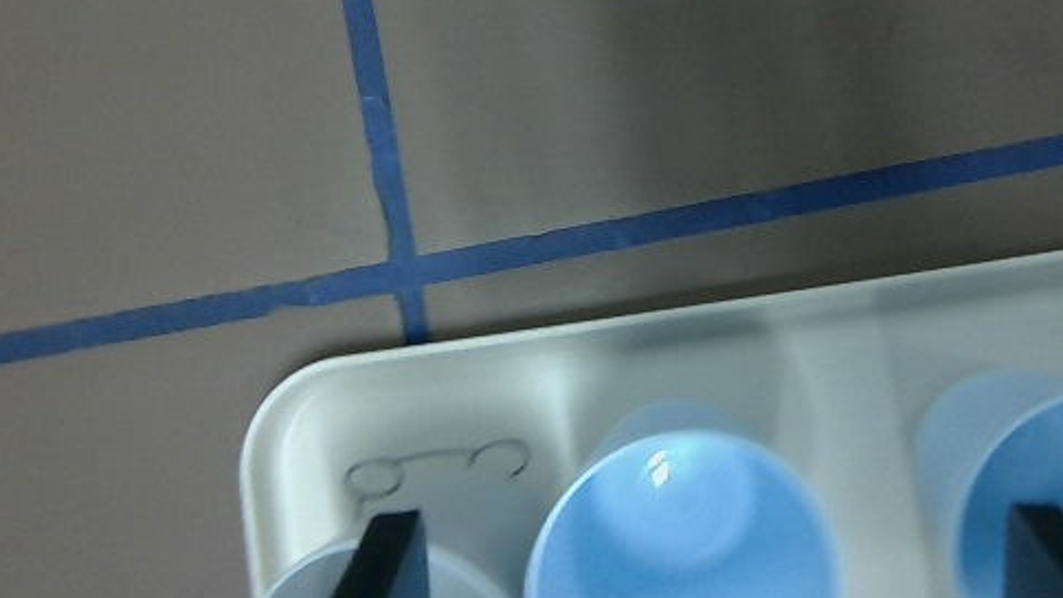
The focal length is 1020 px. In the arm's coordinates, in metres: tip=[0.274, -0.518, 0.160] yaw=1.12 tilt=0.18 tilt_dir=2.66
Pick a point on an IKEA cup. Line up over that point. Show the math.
IKEA cup: at (681, 563)
Where the gripper would land: (674, 386)
Offset right in the picture ≈ 0.001 m
Offset up in the picture ≈ -0.051 m
Picture right, in the arm's axes = (cos(yaw), sin(yaw)) = (cos(1.12), sin(1.12)) = (0.436, 0.900)
Picture up, in the arm's axes = (-sin(yaw), cos(yaw)) = (-0.900, 0.436)
Move = offset right × picture right + offset up × picture up = 0.001 × (0.436, 0.900) + (-0.051) × (-0.900, 0.436) = (0.046, -0.021) m
Target = tip + move = (0.274, -0.518) + (0.046, -0.021) = (0.320, -0.539) m
Distance to move = √(0.046² + (-0.021)²) = 0.051 m
Lined up already (within 0.02 m)? 0.051 ≥ 0.02, so no
